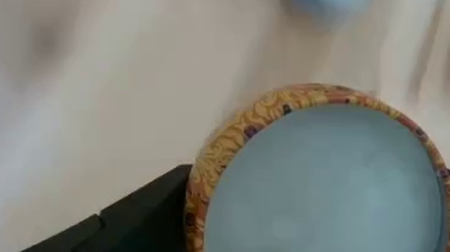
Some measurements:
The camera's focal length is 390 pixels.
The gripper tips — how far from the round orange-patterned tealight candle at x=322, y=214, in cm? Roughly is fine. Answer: 2 cm
